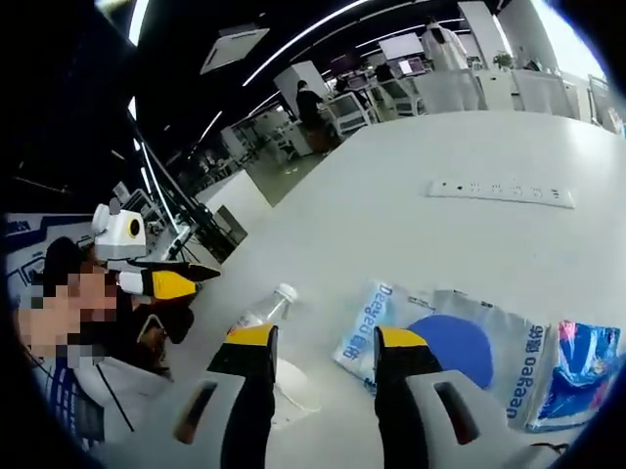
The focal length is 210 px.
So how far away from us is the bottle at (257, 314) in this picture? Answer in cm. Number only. 25
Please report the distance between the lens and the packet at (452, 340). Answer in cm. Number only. 15
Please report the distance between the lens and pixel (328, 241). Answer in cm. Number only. 38
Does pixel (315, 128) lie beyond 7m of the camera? no
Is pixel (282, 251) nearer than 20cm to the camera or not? no
